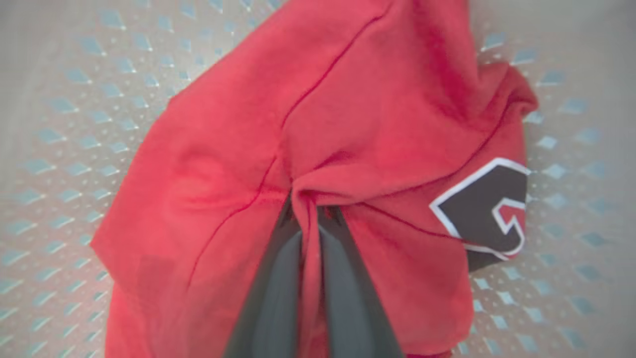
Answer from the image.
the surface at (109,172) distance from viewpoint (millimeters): 128
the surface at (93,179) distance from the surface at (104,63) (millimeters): 59
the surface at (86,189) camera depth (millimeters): 120
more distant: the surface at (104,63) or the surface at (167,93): surface at (167,93)
